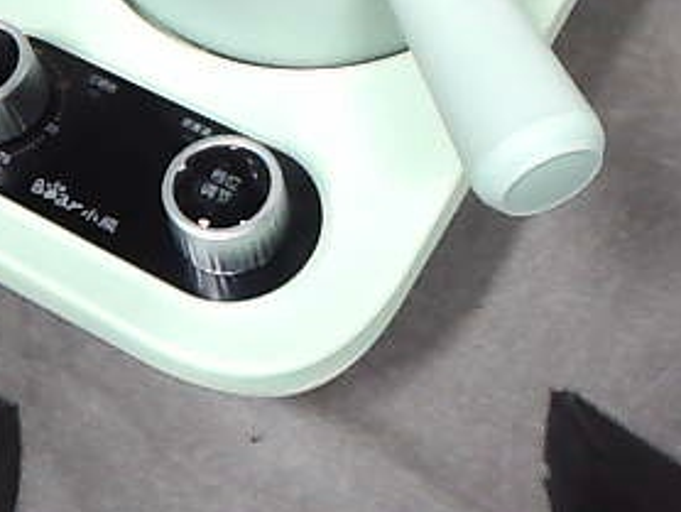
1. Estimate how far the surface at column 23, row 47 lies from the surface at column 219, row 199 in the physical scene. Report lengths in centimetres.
7.8 cm.
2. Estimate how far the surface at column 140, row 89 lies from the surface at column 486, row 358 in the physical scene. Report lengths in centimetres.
13.5 cm.
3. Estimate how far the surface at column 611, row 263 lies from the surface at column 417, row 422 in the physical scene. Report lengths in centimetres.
8.3 cm.
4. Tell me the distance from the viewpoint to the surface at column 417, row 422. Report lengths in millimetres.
340 mm.
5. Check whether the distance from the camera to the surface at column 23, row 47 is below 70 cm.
Yes.
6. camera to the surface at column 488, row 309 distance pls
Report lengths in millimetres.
357 mm.
